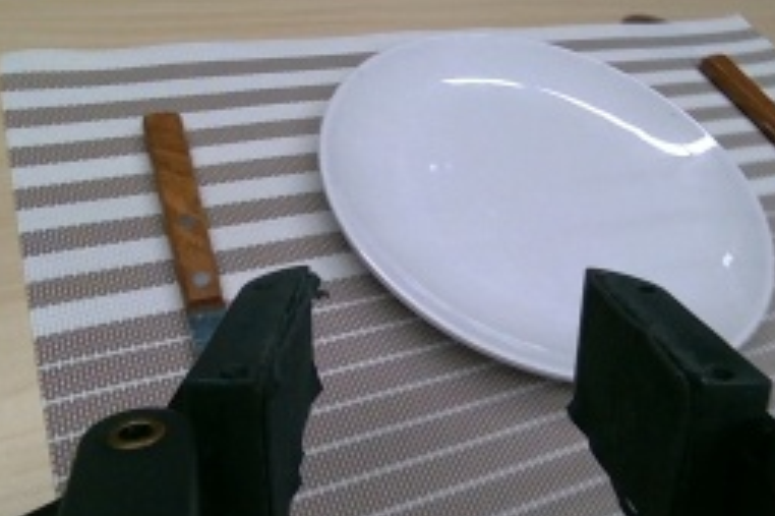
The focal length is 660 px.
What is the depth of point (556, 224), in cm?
28.7
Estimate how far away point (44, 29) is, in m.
0.30
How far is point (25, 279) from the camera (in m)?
0.23
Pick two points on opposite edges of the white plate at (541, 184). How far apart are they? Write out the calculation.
Physical span ≈ 19.7 cm
Opposite edges: (333, 94), (757, 323)
Span in the image = √((757 − 333)² + (323 − 94)²) = 482 px
